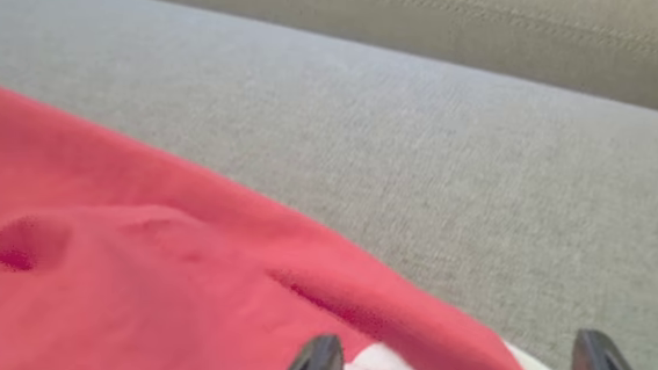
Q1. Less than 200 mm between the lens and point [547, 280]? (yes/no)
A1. Yes.

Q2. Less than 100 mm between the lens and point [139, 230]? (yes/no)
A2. No.

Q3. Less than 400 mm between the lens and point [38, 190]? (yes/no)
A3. Yes.

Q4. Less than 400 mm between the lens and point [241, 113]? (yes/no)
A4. Yes.

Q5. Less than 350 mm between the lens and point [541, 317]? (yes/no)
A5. Yes.

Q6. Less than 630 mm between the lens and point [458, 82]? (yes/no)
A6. Yes.

